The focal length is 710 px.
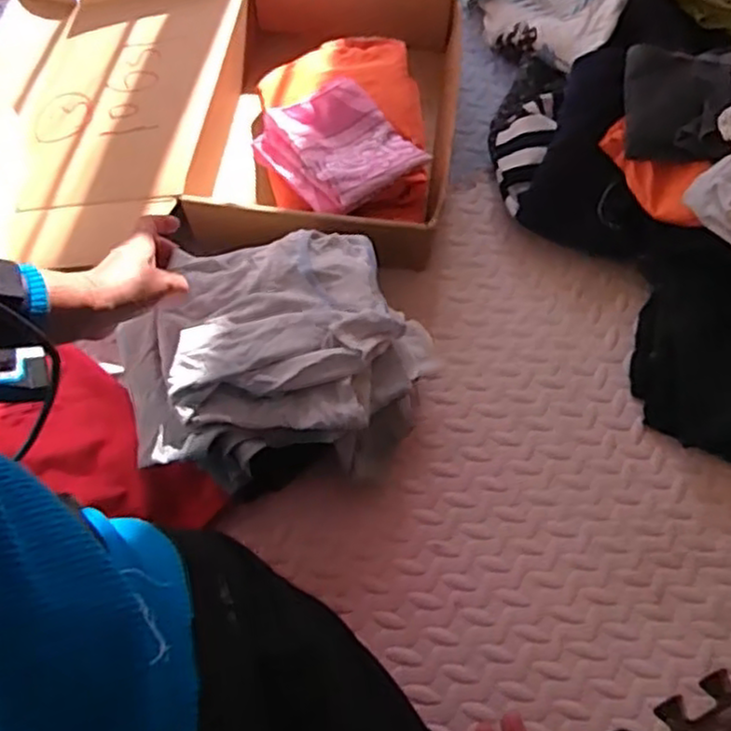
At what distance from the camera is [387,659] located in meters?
0.621

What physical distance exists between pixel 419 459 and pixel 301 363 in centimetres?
17.5

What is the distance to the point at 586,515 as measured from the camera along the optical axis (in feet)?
2.228

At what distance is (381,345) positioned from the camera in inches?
24.94

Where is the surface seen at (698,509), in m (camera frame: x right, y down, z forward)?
(0.314, 0.135, 0.680)

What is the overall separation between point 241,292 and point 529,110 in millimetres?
416

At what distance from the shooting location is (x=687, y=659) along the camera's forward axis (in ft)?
2.038

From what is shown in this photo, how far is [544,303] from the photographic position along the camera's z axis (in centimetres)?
77.8

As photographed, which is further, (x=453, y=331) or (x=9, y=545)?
(x=453, y=331)

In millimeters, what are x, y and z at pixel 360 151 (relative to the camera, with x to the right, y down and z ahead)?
(-6, -236, 777)

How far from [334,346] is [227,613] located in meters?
0.236

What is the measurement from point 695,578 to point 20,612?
0.575 metres

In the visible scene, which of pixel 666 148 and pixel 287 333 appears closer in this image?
pixel 287 333

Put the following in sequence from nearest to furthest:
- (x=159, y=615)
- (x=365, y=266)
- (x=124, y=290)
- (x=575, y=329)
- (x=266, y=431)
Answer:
(x=159, y=615) → (x=124, y=290) → (x=266, y=431) → (x=365, y=266) → (x=575, y=329)

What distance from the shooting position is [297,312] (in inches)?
24.72

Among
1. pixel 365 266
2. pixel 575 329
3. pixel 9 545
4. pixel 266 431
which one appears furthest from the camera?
pixel 575 329

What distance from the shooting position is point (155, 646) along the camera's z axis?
39.2 cm

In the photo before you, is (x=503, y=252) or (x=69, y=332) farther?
(x=503, y=252)

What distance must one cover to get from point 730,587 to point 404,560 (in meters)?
0.292

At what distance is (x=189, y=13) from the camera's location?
87.8 centimetres

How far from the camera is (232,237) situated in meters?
0.714

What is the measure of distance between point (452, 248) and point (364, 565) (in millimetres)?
363

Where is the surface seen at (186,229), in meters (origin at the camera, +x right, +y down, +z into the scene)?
(-0.184, -0.140, 0.724)
